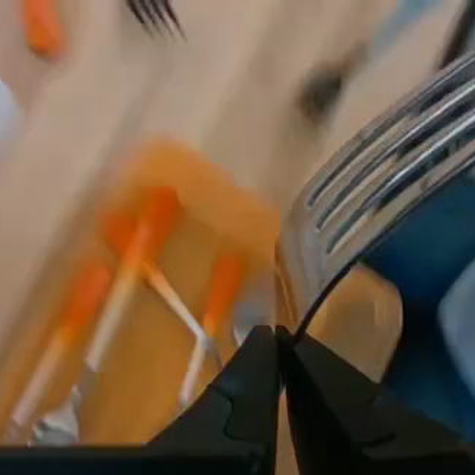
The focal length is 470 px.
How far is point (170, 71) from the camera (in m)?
0.28
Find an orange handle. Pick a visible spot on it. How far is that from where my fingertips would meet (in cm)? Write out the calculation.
Where the fingertips would meet: pixel (281, 348), depth ~ 11.0 cm
Orange handle: pixel (45, 37), depth ~ 25.2 cm
Forward = object depth - fingertip depth = 25.2 - 11.0 = 14.2 cm
Right of the fingertips ~ -11.4 cm
Down from the fingertips ~ -14.3 cm
Distance = sqrt(forward**2 + right**2 + down**2) = sqrt(14.2**2 + (-11.4)**2 + (-14.3)**2) = 23.2 cm
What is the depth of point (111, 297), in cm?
27.6
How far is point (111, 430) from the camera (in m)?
0.28
